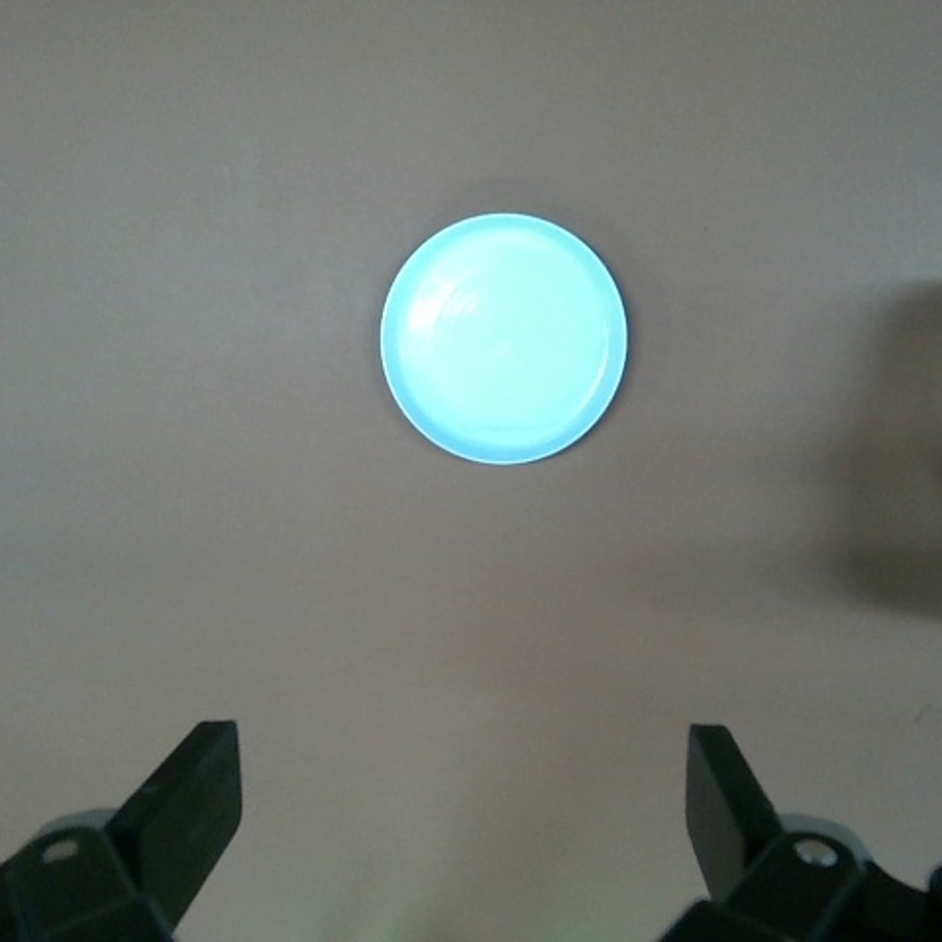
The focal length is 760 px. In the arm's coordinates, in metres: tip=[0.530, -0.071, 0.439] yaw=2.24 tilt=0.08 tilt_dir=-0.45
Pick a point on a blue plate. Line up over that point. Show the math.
Blue plate: pixel (505, 340)
Going straight down, the gripper lands at: (538, 488)
Gap right in the picture ≈ -0.023 m
Gap up in the picture ≈ 0.115 m
Picture right, in the arm's axes = (cos(yaw), sin(yaw)) = (cos(2.24), sin(2.24)) = (-0.620, 0.784)
Picture up, in the arm's axes = (-sin(yaw), cos(yaw)) = (-0.784, -0.620)
Move = gap right * picture right + gap up * picture up = -0.023 * (-0.620, 0.784) + 0.115 * (-0.784, -0.620) = (-0.076, -0.089) m
New position = tip + move = (0.530, -0.071) + (-0.076, -0.089) = (0.454, -0.160) m
Length of the move = sqrt((-0.076)^2 + (-0.089)^2) = 0.117 m
Lined up before moving (within 0.02 m)? 0.117 >= 0.02, so no
